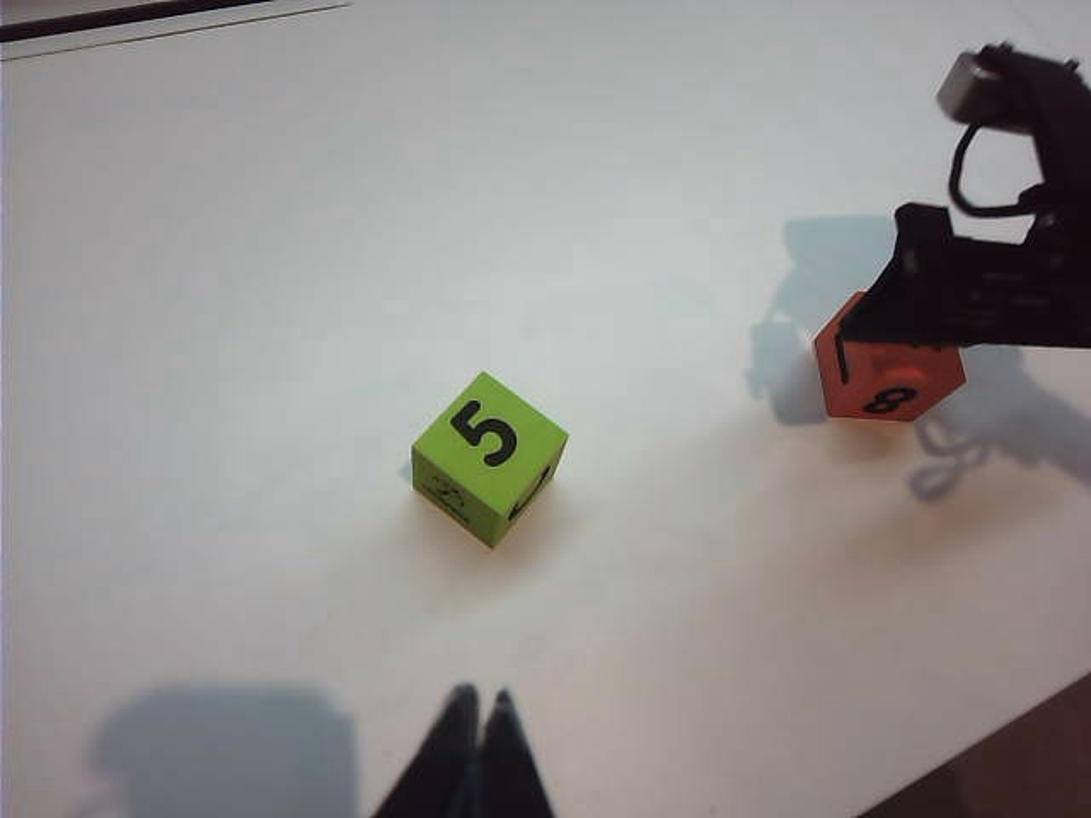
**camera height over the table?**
0.369 m.

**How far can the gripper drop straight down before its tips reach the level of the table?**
0.267 m.

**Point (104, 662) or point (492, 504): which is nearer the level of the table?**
Point (104, 662).

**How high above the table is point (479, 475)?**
0.053 m.

